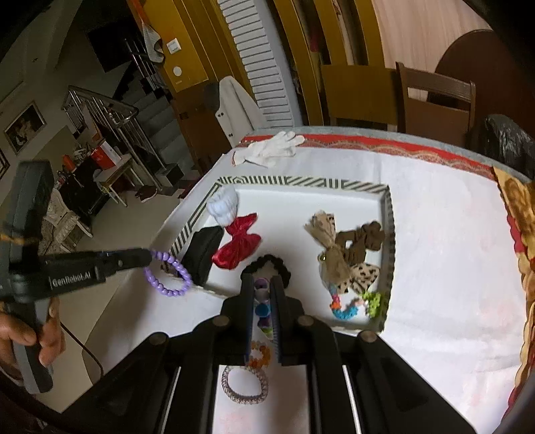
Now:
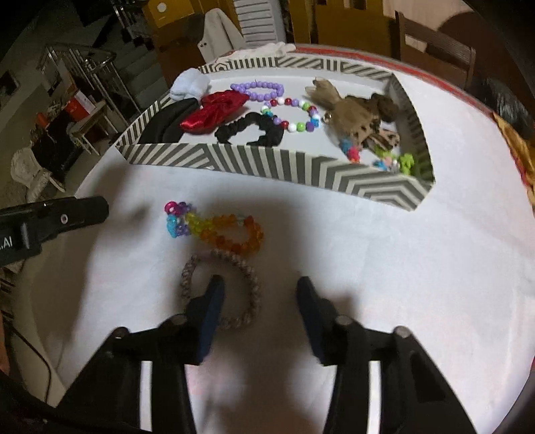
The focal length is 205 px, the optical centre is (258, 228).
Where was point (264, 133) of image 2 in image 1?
[277, 273]
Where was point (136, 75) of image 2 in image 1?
[159, 129]
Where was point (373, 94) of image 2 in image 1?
[363, 225]
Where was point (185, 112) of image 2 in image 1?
[213, 243]
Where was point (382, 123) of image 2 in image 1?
[368, 254]
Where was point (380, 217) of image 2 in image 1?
hidden
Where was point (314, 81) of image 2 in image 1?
[315, 217]
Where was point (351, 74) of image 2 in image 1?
[350, 190]
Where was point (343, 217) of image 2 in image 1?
hidden
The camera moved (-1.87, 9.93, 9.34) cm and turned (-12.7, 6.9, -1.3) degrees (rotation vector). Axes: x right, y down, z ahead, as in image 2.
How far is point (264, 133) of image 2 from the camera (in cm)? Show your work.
Match in image 1: (277, 273)
Lens distortion: too large to triangulate
Estimated depth ≈ 19.9 cm
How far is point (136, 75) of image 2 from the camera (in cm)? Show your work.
Match in image 1: (159, 129)
Lens distortion: too large to triangulate
Estimated depth ≈ 164.1 cm
